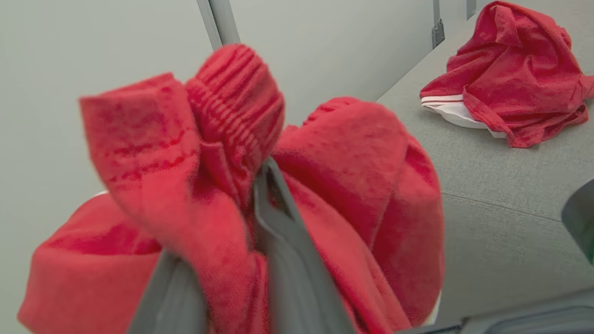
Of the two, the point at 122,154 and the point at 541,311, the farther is the point at 541,311.
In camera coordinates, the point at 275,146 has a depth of 0.105 metres.
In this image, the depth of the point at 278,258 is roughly 0.071 metres.
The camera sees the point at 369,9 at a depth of 1.060 metres.
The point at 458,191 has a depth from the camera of 0.447 metres.
